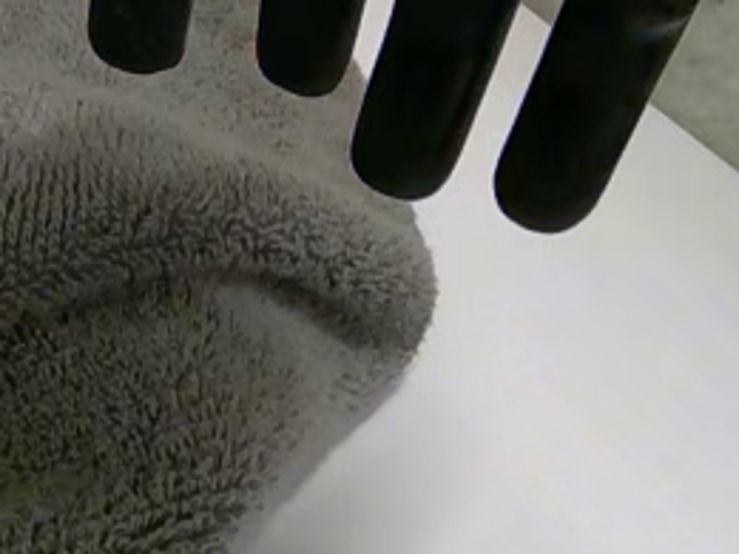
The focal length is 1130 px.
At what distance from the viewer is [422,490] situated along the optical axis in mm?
272

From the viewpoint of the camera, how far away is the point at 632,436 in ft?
1.146

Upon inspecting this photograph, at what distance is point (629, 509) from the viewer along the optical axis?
1.041 ft

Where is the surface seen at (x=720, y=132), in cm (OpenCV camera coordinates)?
(19.7, -8.2, 69.3)

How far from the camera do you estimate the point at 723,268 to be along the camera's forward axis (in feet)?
1.738

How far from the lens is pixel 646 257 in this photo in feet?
1.591

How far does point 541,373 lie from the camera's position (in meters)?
0.348

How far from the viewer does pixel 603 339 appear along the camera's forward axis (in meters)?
0.393

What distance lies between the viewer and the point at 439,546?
259mm

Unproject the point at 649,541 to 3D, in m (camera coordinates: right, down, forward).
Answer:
(0.073, 0.070, 0.311)

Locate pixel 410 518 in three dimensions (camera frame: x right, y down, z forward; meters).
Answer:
(0.009, 0.056, 0.262)

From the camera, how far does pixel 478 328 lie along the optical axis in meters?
0.349
